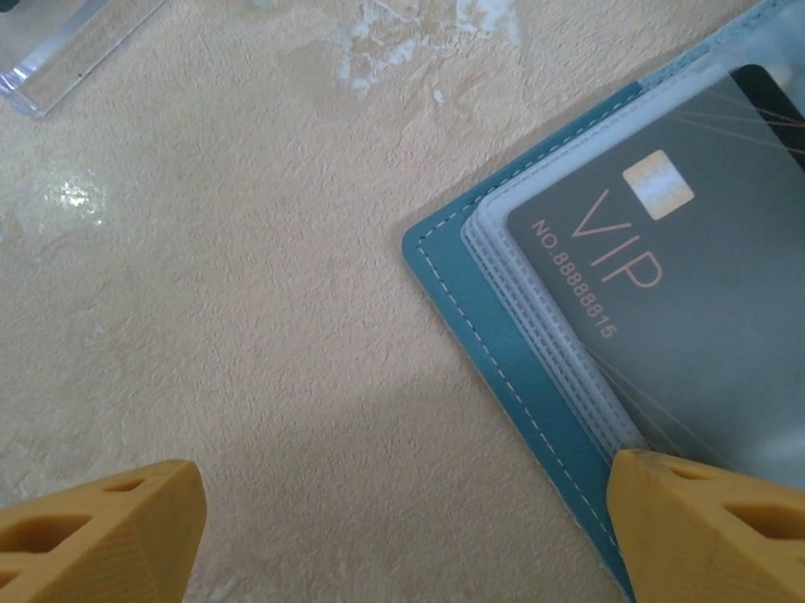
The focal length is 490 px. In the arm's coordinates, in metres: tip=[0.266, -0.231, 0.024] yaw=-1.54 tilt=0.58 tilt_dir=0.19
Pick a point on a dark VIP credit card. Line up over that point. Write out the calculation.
Dark VIP credit card: pixel (667, 248)
Going straight down, the gripper lands at: (406, 466)
Error right in the image: about 0.048 m
Error up in the image: about 0.044 m
Image right, in the arm's axes = (cos(yaw), sin(yaw)) = (cos(-1.54), sin(-1.54)) = (0.031, -1.000)
Image up, in the arm's axes = (-sin(yaw), cos(yaw)) = (1.000, 0.031)
Move = error right * image right + error up * image up = 0.048 * (0.031, -1.000) + 0.044 * (1.000, 0.031) = (0.045, -0.047) m
Target = tip + move = (0.266, -0.231) + (0.045, -0.047) = (0.311, -0.278) m
Distance to move = sqrt(0.045^2 + (-0.047)^2) = 0.065 m
Lined up to begin with (within 0.02 m)? 0.065 >= 0.02, so no
